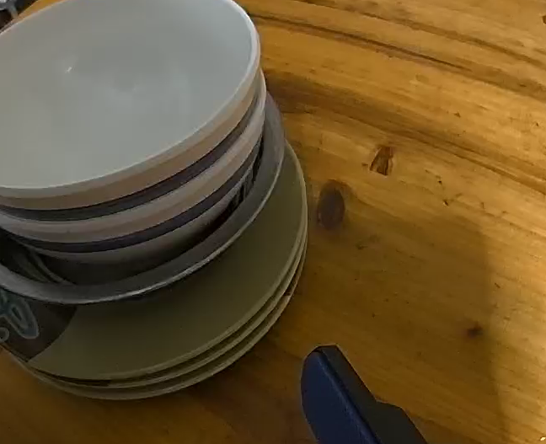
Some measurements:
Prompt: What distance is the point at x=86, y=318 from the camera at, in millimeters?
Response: around 177 mm

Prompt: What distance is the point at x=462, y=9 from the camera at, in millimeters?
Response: around 329 mm

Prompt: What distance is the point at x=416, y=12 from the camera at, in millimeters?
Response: around 329 mm

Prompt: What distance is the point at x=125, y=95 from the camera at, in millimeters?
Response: around 171 mm

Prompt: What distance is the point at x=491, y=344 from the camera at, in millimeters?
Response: around 194 mm

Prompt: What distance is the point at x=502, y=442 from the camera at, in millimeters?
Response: around 170 mm

